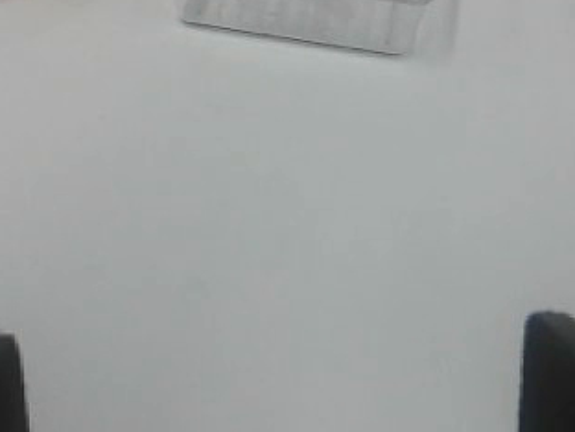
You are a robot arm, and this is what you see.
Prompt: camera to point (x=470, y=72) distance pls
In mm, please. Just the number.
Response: 455

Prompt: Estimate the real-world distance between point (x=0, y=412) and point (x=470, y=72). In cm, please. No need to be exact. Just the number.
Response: 38

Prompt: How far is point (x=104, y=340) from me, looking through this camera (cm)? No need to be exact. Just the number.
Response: 37

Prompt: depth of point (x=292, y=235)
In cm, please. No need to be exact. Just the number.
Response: 40

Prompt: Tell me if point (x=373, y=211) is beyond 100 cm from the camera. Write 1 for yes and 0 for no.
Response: 0

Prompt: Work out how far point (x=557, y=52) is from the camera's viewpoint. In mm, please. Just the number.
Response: 464

